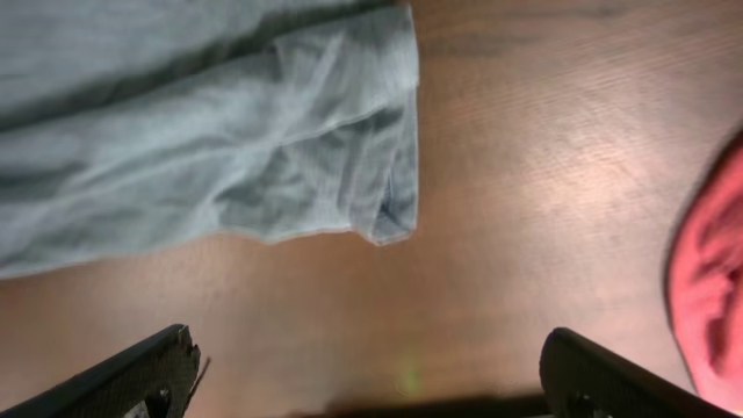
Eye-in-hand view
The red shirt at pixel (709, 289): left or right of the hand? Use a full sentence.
For alignment with the red shirt at pixel (709, 289), the direction of travel is right.
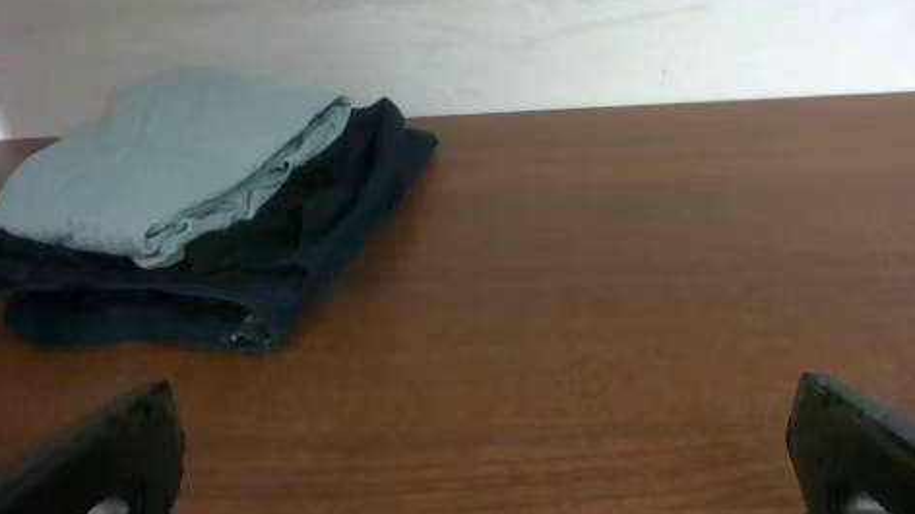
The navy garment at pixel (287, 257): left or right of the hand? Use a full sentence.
For alignment with the navy garment at pixel (287, 257), the direction of travel is left.
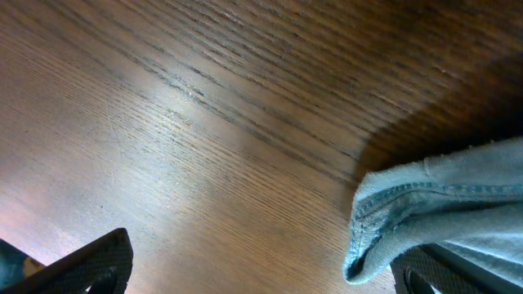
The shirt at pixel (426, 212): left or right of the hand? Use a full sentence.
For alignment with the shirt at pixel (426, 212), the direction of travel is right.
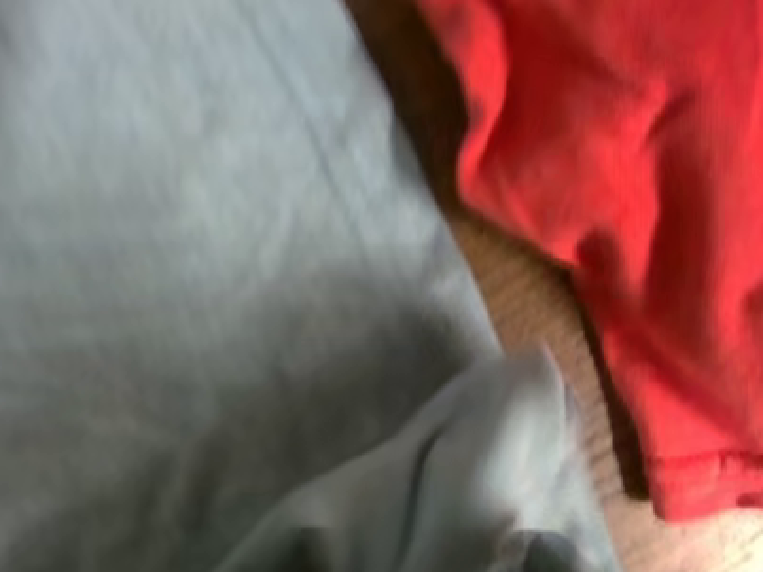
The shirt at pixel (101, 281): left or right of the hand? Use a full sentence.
For alignment with the shirt at pixel (101, 281), the direction of travel is left.
